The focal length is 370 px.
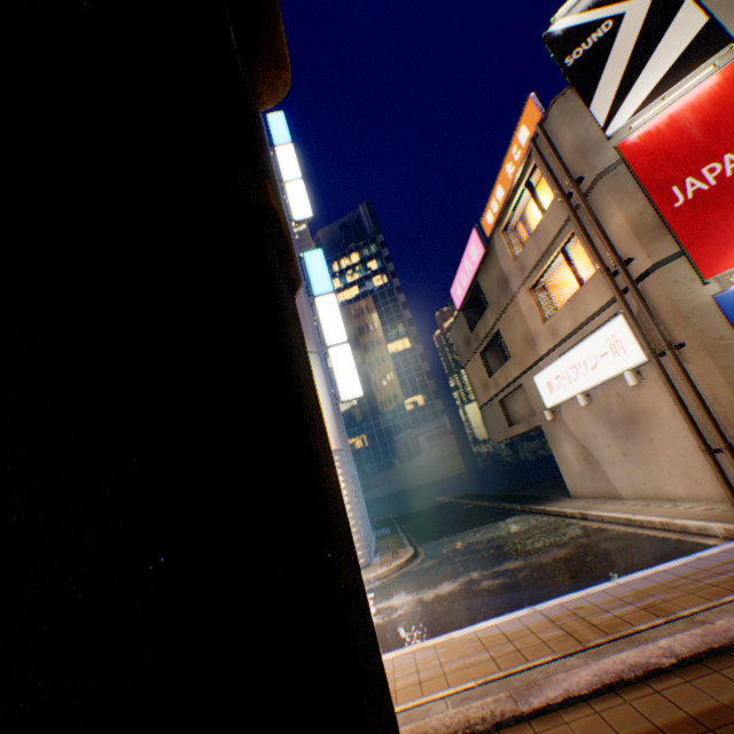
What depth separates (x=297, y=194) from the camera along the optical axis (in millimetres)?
25312

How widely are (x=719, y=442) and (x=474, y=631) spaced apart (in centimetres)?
713

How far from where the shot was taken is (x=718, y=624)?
3.89 m

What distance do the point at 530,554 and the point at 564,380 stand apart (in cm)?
664

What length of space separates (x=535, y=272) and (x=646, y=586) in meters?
11.2

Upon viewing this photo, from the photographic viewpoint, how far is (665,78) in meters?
9.09

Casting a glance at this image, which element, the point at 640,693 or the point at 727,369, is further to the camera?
the point at 727,369

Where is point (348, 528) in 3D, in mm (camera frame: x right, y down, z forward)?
(-152, 1294, 2947)

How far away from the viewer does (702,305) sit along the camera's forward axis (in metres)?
8.50

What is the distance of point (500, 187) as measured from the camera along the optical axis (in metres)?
14.7

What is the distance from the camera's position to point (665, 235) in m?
9.02

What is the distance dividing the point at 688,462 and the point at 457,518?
1343 cm

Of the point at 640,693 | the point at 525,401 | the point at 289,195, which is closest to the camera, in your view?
the point at 640,693

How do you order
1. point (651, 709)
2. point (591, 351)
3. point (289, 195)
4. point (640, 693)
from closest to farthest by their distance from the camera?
point (651, 709), point (640, 693), point (591, 351), point (289, 195)

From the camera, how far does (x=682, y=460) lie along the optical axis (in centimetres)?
983

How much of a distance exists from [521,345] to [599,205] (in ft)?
24.4

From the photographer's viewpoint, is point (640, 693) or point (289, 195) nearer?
point (640, 693)

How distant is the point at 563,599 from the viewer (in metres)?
6.16

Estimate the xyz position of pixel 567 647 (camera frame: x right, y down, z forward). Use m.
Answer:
(2.58, 3.62, 4.74)

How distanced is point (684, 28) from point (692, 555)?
11.9 metres

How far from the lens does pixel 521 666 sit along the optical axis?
4.61 meters

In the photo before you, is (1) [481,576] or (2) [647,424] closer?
(1) [481,576]

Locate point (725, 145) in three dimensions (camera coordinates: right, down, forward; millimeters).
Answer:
(8095, -5012, 8289)
